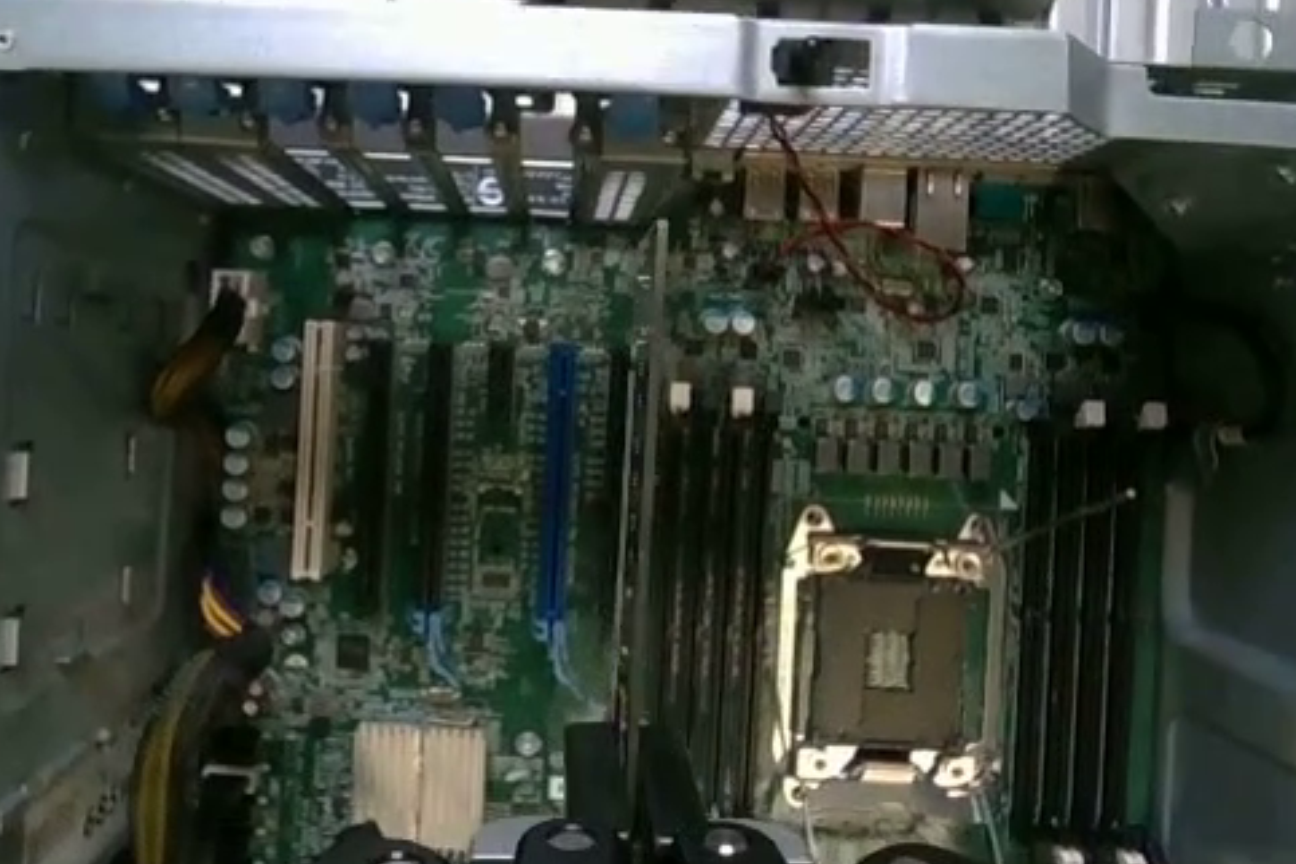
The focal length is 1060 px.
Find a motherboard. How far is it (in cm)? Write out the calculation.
Position in the image: (897, 602)
Endpoints: (218, 506), (1140, 549)
Apparent span = sqrt((1140 - 218)^2 + (549 - 506)^2) = 923 px
Physical span ≈ 31.5 cm
Distance = focal length * physical span / apparent span = 1060 * 31.5 / 923 = 36.2 cm
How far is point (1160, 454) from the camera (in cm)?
35.8
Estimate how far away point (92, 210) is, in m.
0.273
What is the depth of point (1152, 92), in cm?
23.1
